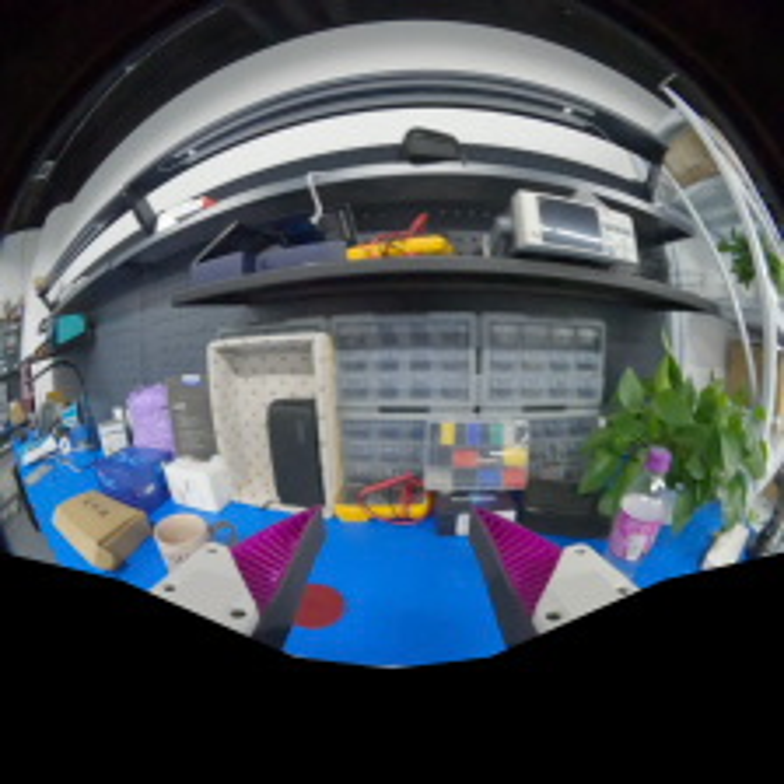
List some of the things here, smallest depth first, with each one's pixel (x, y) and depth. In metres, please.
red round coaster: [320, 603], 0.325 m
beige mug: [176, 537], 0.350 m
white box: [201, 484], 0.516 m
black rectangular case: [292, 425], 0.520 m

